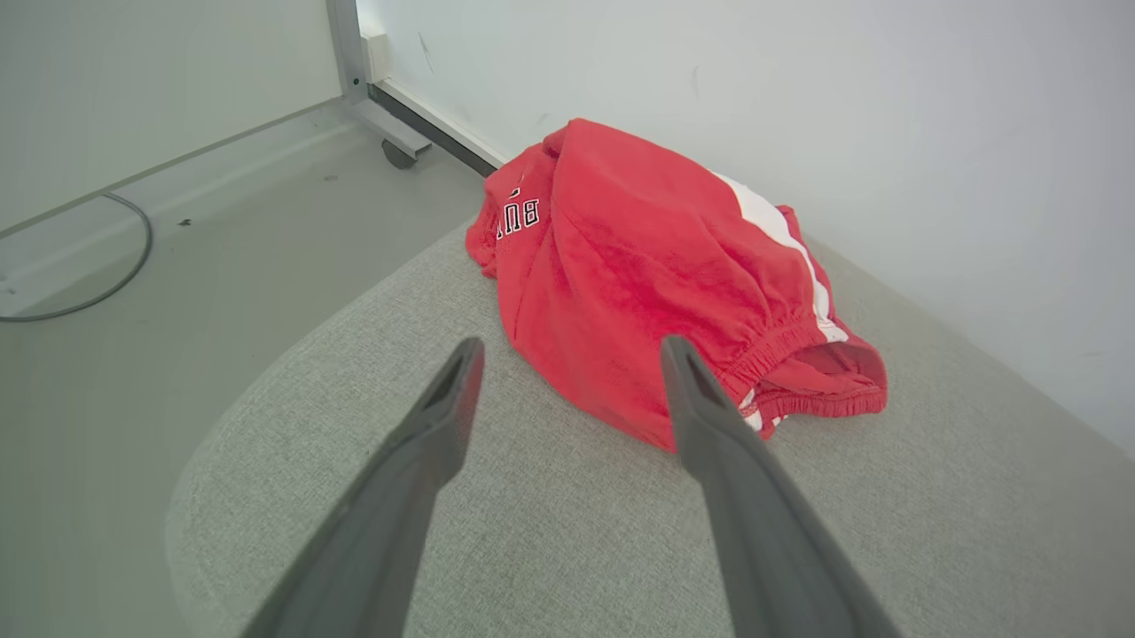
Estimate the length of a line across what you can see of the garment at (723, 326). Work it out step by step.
Physical size ≈ 30.8 cm
Endpoints: (481, 211), (884, 404)
Size in the image = √((884 − 481)² + (404 − 211)²) = 447 px
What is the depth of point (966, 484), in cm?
30.0
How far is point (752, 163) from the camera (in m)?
0.576
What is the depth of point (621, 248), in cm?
24.7
